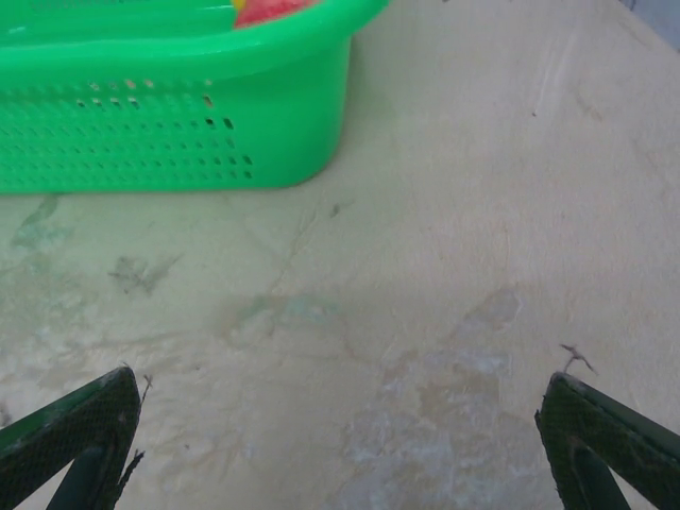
From the lens, the spot at pixel (271, 23) is about 0.125 m away.
Looking through the camera, the spot at pixel (310, 202) is about 0.213 m away.
The camera sees the spot at pixel (441, 181) at a depth of 0.212 m.
Comparing the spot at pixel (379, 368) with the spot at pixel (260, 27), the nearer to the camera is the spot at pixel (260, 27).
The spot at pixel (495, 369) lies at roughly 0.154 m from the camera.
The real-world distance between the spot at pixel (379, 368) and the spot at pixel (611, 422) is approximately 0.094 m.
From the lens, the spot at pixel (611, 422) is about 0.072 m away.
